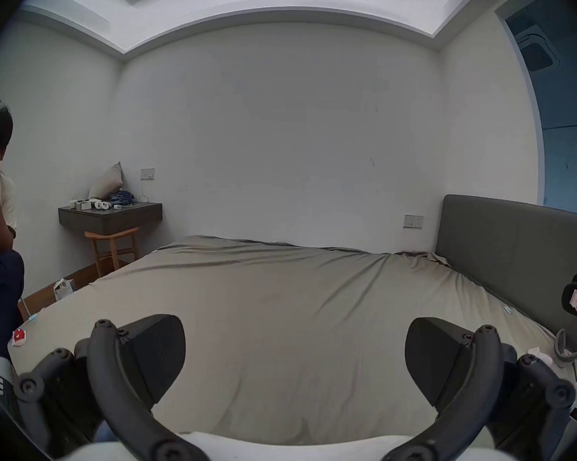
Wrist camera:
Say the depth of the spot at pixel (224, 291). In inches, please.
29.2 inches
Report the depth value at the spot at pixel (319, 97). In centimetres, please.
116.4 centimetres
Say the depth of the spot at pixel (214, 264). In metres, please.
0.981 metres
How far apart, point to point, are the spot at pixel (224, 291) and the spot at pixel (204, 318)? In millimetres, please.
182 millimetres
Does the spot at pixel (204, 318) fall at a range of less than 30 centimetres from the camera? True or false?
false
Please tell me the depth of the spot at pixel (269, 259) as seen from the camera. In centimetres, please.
112.1 centimetres
